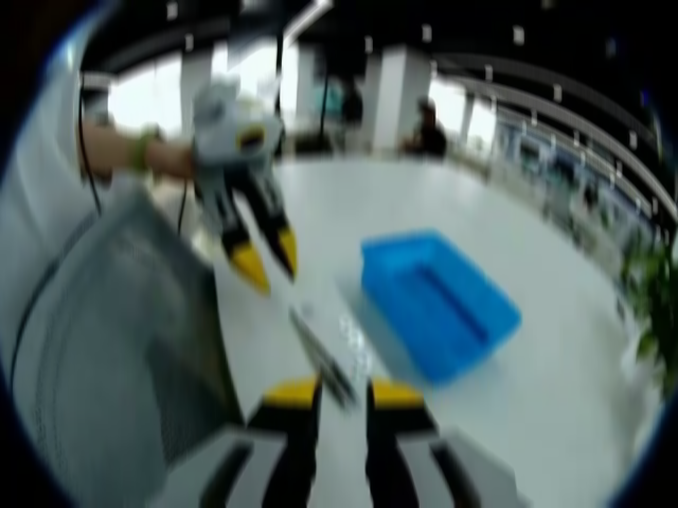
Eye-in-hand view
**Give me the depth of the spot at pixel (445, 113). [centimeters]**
368.2

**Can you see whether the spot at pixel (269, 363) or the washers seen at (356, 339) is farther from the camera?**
washers seen at (356, 339)

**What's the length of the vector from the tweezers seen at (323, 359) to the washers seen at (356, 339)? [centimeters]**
4.1

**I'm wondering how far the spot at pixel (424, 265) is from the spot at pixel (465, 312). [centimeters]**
9.3

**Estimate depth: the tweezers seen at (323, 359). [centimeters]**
19.5

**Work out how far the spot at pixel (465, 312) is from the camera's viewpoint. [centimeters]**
24.5

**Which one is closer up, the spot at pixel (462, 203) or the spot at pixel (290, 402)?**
spot at pixel (290, 402)

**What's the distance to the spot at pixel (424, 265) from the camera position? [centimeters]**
30.6

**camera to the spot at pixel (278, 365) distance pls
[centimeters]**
18.6

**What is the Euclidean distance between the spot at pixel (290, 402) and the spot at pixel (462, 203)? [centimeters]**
65.6

